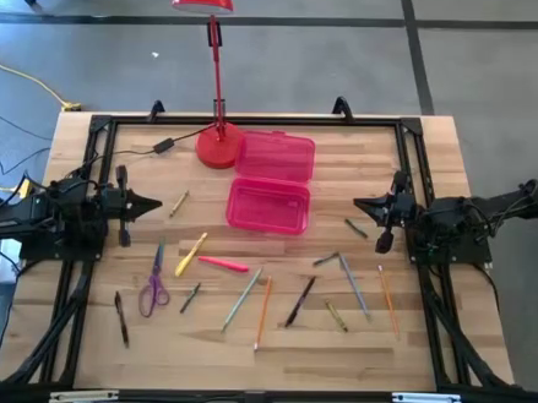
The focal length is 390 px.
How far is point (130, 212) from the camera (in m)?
0.87
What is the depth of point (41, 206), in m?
0.83
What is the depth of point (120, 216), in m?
0.87
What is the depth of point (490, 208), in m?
0.85
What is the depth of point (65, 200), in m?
0.77
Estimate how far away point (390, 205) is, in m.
0.88
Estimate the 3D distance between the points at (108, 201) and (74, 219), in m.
0.11
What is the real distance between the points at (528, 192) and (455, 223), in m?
0.26
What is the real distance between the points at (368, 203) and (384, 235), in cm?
8.7
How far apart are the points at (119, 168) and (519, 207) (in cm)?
88.9
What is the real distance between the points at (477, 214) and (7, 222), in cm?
100.7
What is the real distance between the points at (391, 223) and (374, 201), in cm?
6.1
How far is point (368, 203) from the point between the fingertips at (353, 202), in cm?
3.3
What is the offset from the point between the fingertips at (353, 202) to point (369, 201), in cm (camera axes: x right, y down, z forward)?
3.2, -0.4, -1.7
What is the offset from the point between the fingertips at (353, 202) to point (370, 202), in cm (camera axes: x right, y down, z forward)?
3.4, -0.1, -1.9
